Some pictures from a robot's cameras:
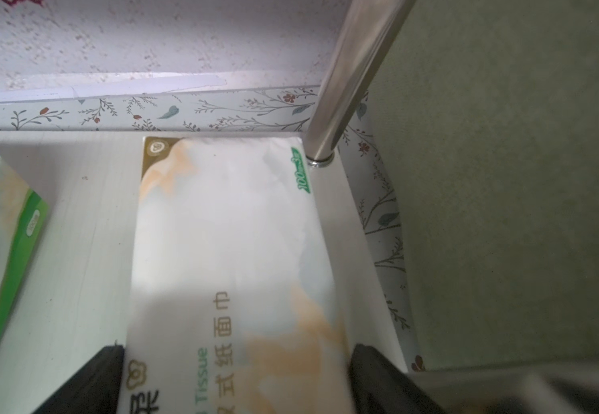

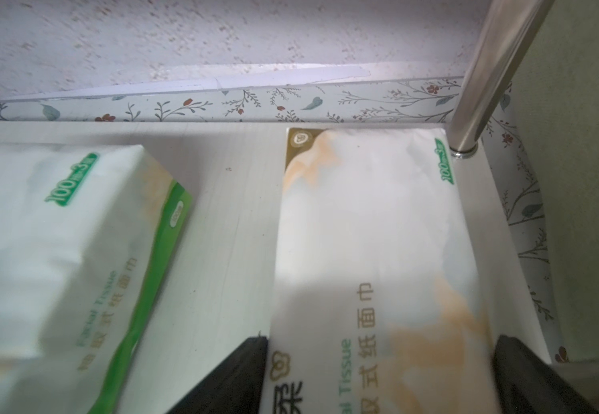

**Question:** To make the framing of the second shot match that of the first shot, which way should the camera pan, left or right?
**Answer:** right

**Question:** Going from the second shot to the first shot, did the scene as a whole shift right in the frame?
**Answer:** no

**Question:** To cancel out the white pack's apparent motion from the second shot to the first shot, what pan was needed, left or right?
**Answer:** left

